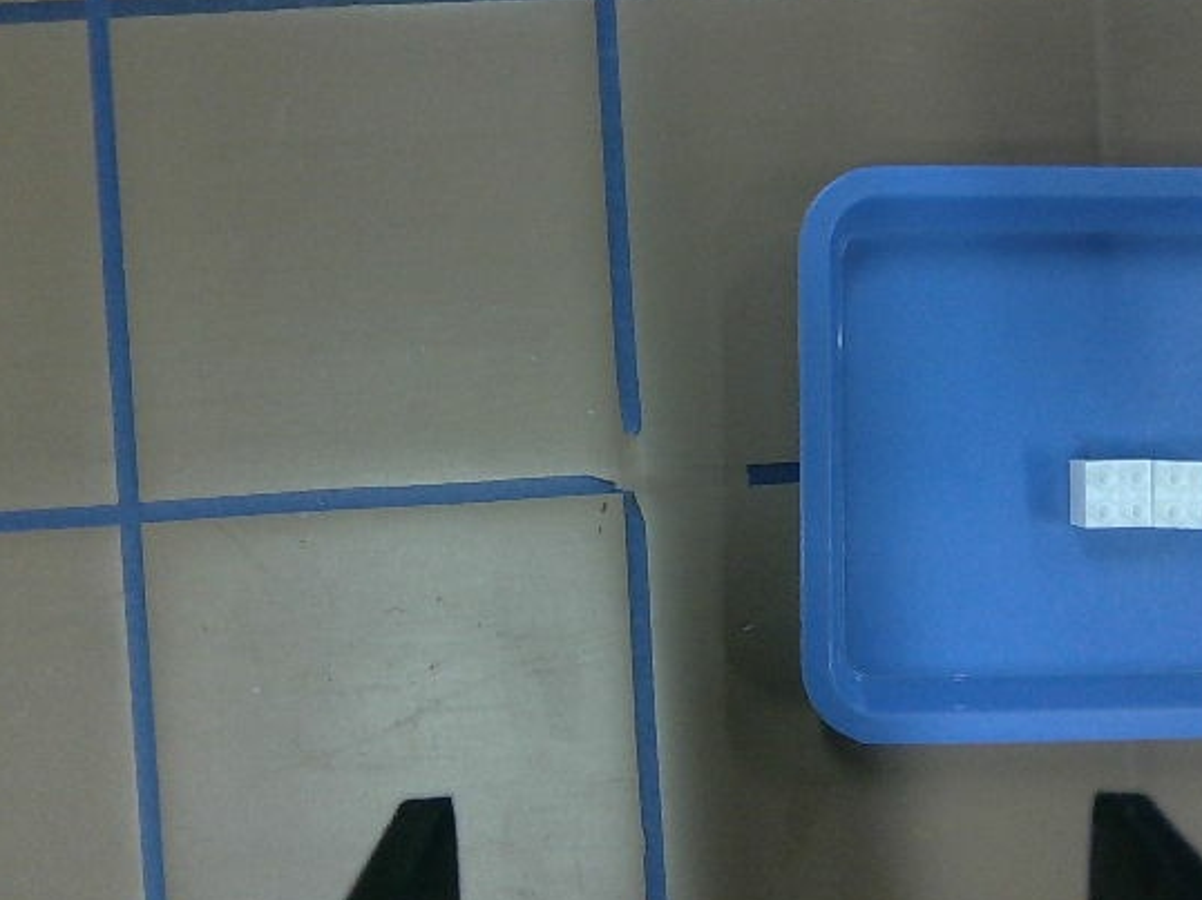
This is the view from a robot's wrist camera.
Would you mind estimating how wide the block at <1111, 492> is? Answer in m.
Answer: 0.037
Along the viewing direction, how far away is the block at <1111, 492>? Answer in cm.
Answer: 49.0
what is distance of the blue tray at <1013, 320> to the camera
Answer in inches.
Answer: 20.0
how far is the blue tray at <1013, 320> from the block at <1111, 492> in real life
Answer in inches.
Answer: 3.7
